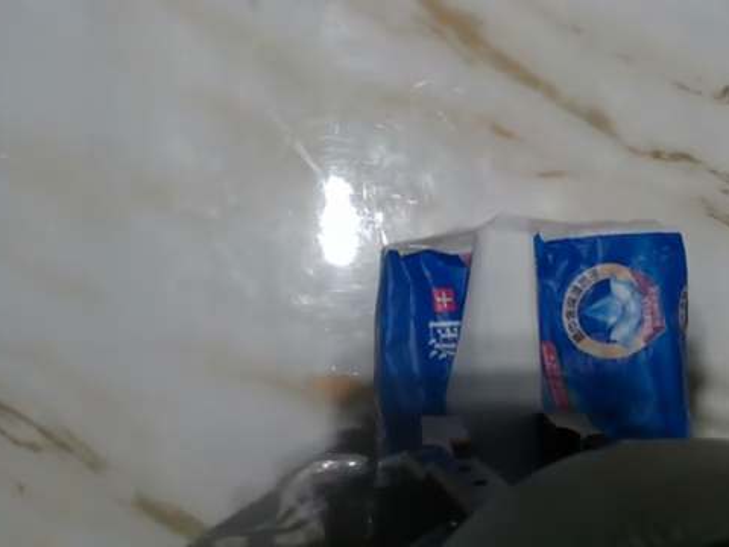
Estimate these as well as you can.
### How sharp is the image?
Rather soft and blurry.

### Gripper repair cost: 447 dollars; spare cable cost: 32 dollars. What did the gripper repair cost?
447 dollars

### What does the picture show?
A robot gripper is at a blue and white plastic-wrapped package with Chinese writing, on a pale marble-patterned surface.

### Order pixel (433, 315) and pixel (662, 207) by distance to the camera: which is closest?
pixel (433, 315)

### In terms of depth, which comes first from the camera: the point located at (495, 312) or pixel (347, 193)?
The point located at (495, 312) is the nearer one.

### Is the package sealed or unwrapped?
It still appears to be in its plastic wrapping.

### Less than 110 mm between the lens and the pack located at (615, 328)? Reply YES or NO.
NO

### what depth is pixel (520, 166) at
I need it in millimeters.
Roughly 260 mm.

